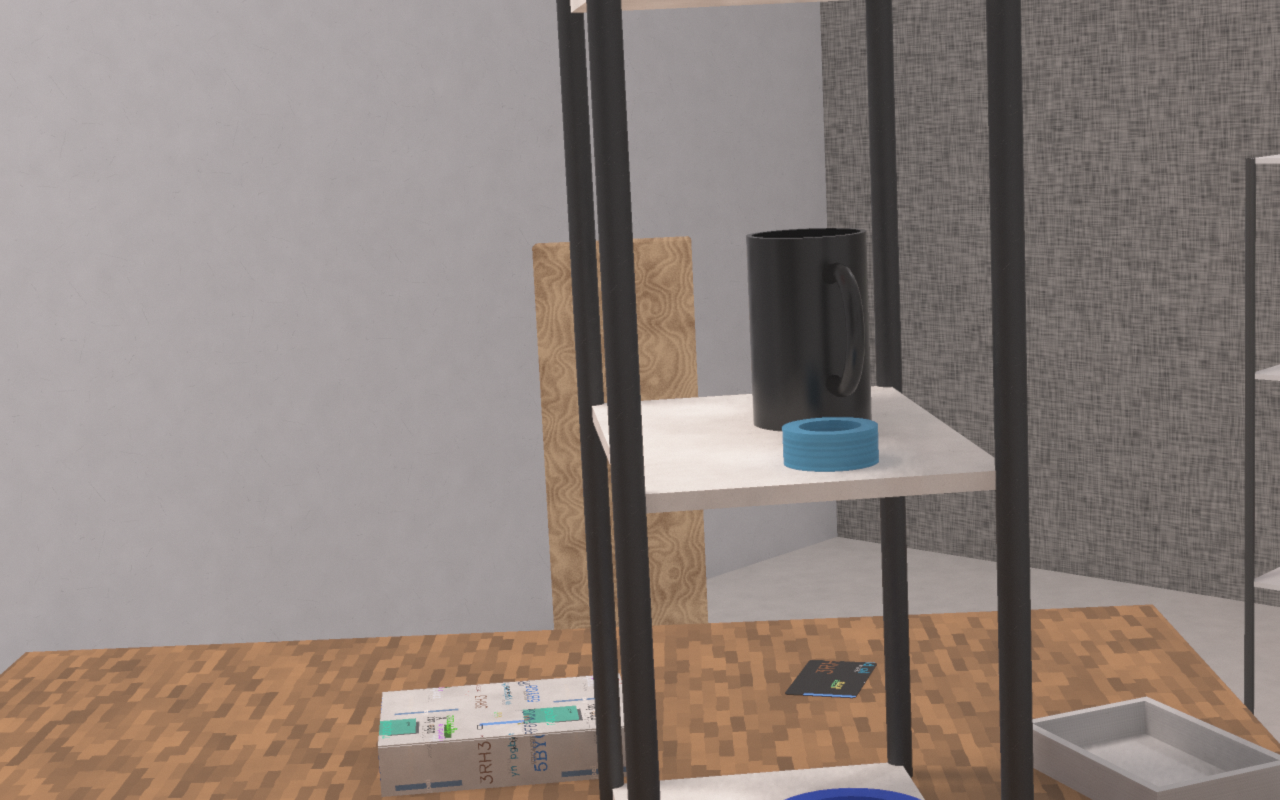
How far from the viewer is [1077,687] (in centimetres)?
142.2

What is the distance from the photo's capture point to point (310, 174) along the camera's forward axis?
4.18 metres

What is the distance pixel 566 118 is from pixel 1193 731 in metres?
0.57

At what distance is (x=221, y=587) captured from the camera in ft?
13.43

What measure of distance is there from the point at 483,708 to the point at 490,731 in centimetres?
5.0

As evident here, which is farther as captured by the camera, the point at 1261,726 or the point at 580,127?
the point at 1261,726

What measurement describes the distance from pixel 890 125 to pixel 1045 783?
430mm

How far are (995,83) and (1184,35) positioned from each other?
397.3 cm

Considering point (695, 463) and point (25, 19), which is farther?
point (25, 19)

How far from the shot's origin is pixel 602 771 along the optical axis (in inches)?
48.73

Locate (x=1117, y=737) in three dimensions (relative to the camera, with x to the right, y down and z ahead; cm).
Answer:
(32.2, 22.7, 130.1)

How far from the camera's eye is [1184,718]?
1267 millimetres

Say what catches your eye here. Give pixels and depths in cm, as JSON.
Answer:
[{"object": "mug", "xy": [808, 325], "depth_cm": 106.4}, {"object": "card", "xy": [831, 679], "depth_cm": 146.7}]

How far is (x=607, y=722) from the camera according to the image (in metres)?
1.23

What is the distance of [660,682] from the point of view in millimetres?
1483

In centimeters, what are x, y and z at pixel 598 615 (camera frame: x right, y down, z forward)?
(-2.6, 13.6, 121.9)

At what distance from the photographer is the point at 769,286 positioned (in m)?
1.07

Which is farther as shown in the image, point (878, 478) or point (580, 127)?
point (580, 127)
